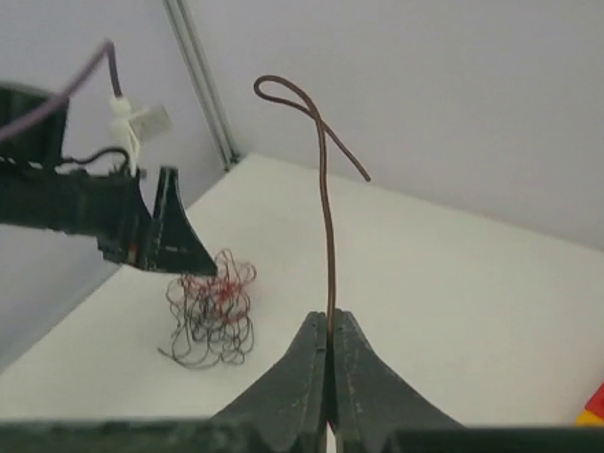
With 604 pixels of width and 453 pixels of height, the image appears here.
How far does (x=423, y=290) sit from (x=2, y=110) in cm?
56.4

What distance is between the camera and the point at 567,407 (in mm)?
596

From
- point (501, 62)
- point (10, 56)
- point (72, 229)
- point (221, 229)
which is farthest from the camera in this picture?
point (221, 229)

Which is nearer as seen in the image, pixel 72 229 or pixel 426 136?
pixel 72 229

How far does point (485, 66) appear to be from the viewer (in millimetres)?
700

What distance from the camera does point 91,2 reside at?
2.817 ft

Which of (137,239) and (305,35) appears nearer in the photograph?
(137,239)

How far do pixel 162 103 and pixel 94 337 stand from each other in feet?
1.44

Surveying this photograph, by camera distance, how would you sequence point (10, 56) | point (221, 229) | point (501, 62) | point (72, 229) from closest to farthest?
1. point (72, 229)
2. point (501, 62)
3. point (10, 56)
4. point (221, 229)

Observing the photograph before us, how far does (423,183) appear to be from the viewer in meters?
0.90

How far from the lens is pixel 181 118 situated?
3.490 feet

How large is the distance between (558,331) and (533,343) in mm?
39

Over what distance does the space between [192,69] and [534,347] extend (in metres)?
0.77

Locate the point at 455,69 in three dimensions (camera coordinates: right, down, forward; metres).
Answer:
(0.209, -0.214, 0.730)

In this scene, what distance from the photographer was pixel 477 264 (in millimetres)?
787

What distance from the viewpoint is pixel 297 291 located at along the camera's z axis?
32.27 inches

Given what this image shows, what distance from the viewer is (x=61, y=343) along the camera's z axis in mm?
844

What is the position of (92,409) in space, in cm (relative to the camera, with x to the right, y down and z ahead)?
(-28.7, 25.2, 73.7)

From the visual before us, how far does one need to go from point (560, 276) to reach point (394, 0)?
445 mm

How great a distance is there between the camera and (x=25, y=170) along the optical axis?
464 mm

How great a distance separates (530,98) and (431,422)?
73.8cm

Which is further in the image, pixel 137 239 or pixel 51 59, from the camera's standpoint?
pixel 51 59

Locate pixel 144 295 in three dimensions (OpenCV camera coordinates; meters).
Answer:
(-0.255, 0.114, 0.883)
